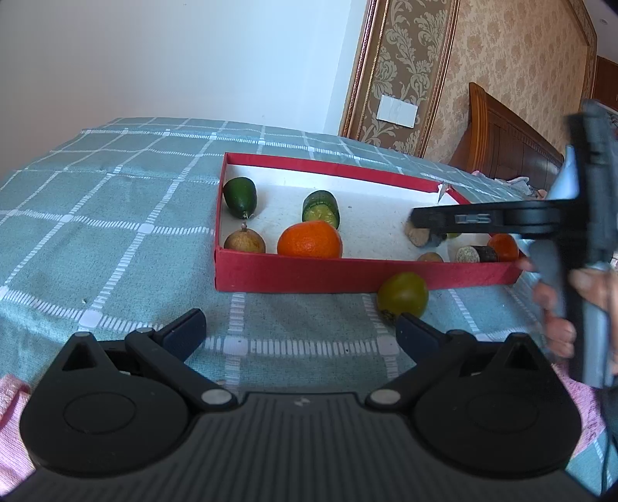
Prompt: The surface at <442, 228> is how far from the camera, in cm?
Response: 20.2

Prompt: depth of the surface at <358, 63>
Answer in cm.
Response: 74.5

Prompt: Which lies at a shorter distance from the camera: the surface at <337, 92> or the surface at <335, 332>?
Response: surface at <335, 332>

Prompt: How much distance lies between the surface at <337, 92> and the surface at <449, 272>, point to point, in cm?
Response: 81.9

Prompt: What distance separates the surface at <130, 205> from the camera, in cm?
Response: 24.4

